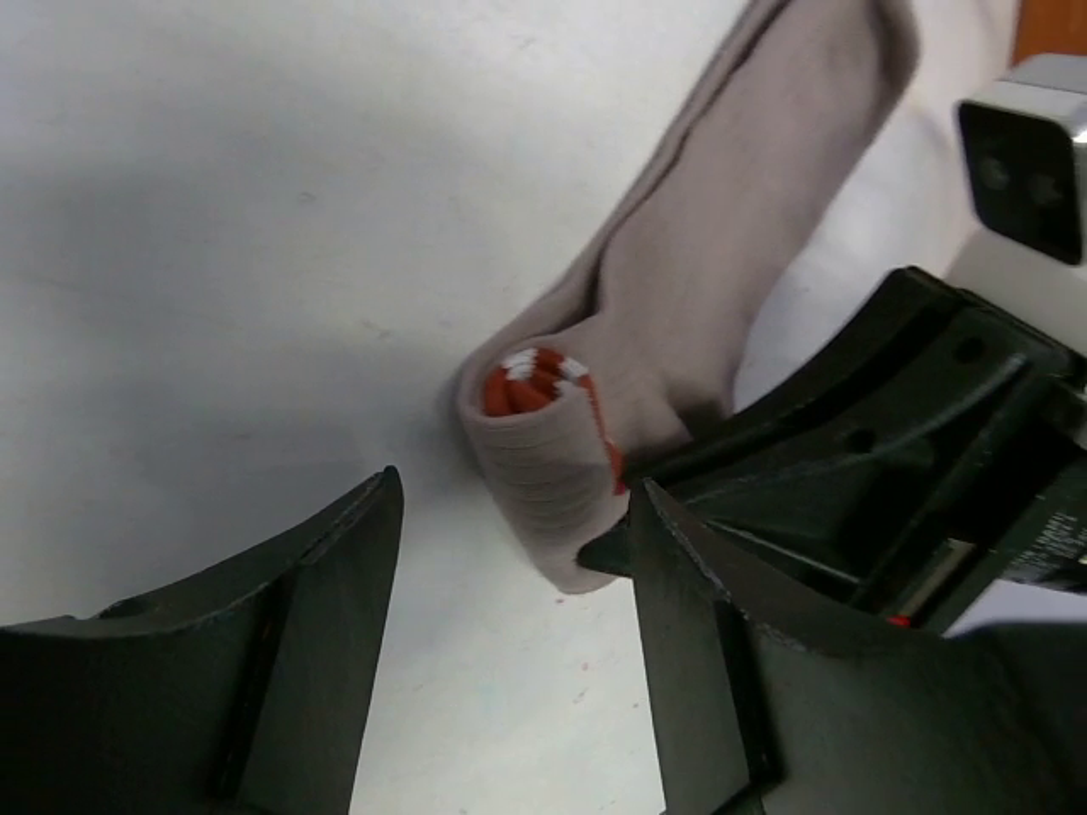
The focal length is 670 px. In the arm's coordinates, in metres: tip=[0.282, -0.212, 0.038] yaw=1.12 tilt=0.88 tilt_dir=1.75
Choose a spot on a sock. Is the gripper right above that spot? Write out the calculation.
Sock: at (608, 372)
Going straight down, the gripper lands at: (438, 447)
Error right in the image ≈ 0.055 m
Error up in the image ≈ 0.009 m
Image right, in the arm's axes = (cos(yaw), sin(yaw)) = (cos(1.12), sin(1.12)) = (0.436, 0.900)
Image up, in the arm's axes = (-sin(yaw), cos(yaw)) = (-0.900, 0.436)
Move = error right × image right + error up × image up = 0.055 × (0.436, 0.900) + 0.009 × (-0.900, 0.436) = (0.016, 0.053) m
Goal = tip + move = (0.282, -0.212) + (0.016, 0.053) = (0.298, -0.159) m
Distance to move = √(0.016² + 0.053²) = 0.055 m
Lined up (within 0.02 m)? 0.055 ≥ 0.02, so no
